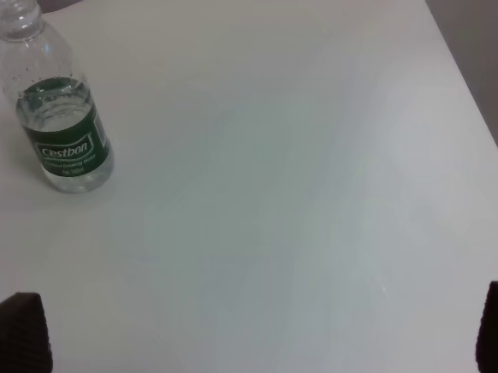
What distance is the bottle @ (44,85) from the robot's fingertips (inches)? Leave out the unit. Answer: 12.5
